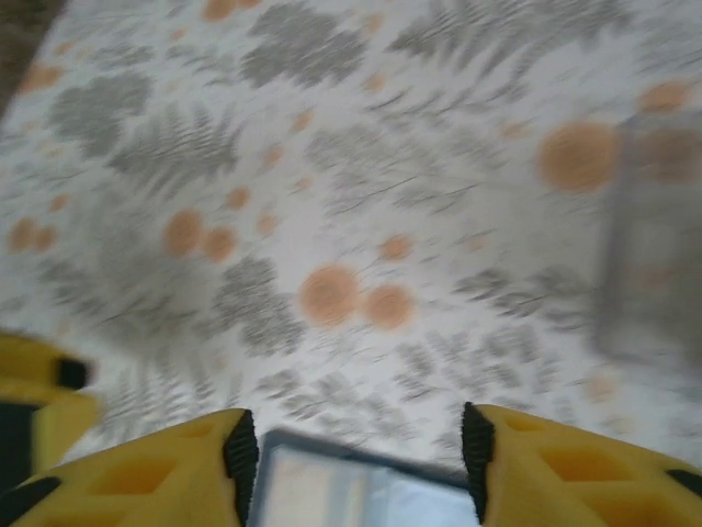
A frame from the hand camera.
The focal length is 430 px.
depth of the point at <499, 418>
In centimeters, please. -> 8.1 cm
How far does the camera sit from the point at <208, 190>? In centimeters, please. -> 35.2 cm
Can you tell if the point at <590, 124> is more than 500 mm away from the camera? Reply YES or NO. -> NO
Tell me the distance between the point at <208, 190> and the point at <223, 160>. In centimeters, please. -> 2.8 cm
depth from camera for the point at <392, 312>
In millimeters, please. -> 264 mm
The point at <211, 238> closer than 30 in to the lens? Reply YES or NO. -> YES
